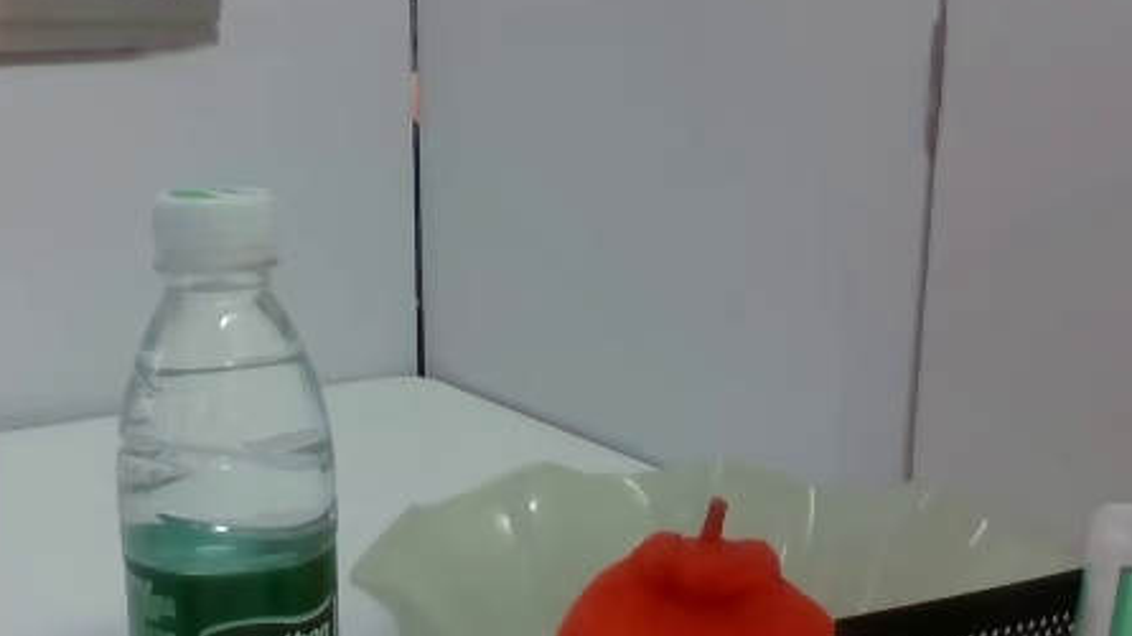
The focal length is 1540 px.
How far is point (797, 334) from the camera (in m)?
0.653
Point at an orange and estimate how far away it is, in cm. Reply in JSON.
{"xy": [693, 632], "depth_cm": 43.0}
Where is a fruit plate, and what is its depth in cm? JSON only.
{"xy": [504, 560], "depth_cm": 54.0}
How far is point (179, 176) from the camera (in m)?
0.862
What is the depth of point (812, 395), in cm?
65.1
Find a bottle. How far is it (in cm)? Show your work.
Pixel: (230, 538)
Endpoints: (121, 521), (334, 513)
Apparent span = sqrt((334 - 121)^2 + (521 - 513)^2) = 213 px
Real span: about 5.7 cm
Depth = focal length * real span / apparent span = 1540 * 5.7 / 213 = 41.2 cm
